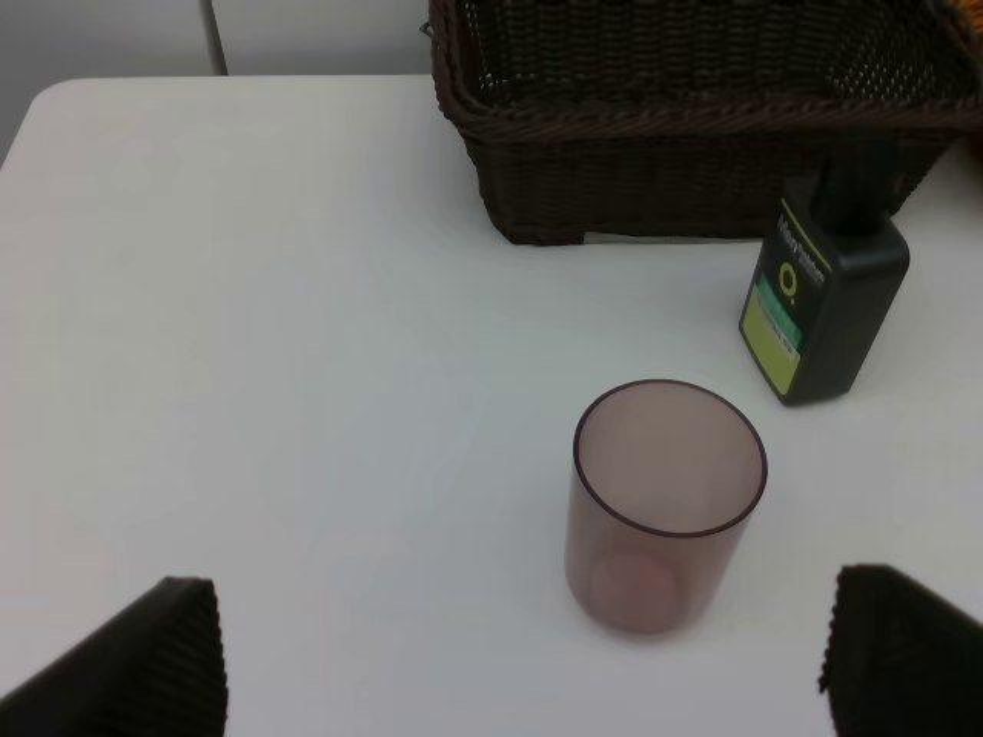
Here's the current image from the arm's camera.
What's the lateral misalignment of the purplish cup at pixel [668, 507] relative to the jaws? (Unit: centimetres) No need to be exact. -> right 7
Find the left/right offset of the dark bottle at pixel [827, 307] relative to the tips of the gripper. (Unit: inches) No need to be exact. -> right 5
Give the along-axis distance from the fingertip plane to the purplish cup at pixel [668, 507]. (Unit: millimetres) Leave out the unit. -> 240
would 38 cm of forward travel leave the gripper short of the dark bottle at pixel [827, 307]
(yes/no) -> no
